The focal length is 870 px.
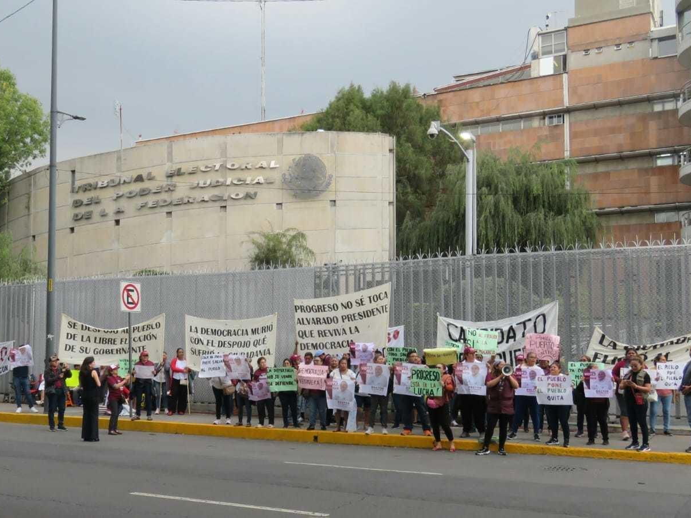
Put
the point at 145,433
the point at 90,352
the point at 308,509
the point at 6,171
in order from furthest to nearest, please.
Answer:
the point at 6,171, the point at 90,352, the point at 145,433, the point at 308,509

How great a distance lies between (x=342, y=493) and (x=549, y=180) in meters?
30.1

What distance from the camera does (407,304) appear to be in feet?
62.3

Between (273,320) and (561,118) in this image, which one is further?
(561,118)

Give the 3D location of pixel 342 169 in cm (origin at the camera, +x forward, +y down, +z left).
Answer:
(4128, -427, 14)

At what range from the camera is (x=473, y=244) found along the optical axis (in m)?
22.7

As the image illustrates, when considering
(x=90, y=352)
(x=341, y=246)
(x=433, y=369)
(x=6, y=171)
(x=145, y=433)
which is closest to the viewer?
(x=433, y=369)

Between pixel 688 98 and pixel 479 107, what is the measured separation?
15941mm

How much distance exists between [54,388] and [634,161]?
4444 centimetres

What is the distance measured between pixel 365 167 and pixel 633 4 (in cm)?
2686

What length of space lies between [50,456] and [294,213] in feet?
91.5

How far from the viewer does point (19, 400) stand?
22.5 m

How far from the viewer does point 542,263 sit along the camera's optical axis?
17325mm

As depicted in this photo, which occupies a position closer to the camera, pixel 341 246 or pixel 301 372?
pixel 301 372

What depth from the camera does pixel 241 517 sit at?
922 cm

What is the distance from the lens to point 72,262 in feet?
150

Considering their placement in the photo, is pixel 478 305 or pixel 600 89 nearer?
pixel 478 305

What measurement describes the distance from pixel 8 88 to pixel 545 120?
3352 cm

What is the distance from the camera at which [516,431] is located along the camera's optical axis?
53.2 ft

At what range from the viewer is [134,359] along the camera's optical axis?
73.0ft

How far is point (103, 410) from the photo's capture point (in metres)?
22.5

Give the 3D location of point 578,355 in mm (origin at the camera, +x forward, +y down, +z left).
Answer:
(16882, 1885, -4545)

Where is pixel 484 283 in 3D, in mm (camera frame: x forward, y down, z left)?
(17912, 499, -2879)
